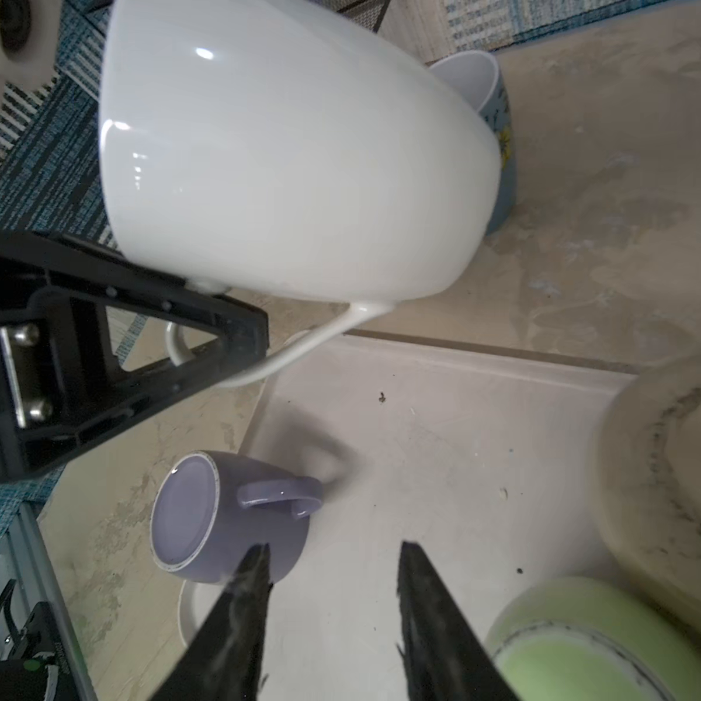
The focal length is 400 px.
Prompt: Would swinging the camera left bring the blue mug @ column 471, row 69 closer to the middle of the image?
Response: no

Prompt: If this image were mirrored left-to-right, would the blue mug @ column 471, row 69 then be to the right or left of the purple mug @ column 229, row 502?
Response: left

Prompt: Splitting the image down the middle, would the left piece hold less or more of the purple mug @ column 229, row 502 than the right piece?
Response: more

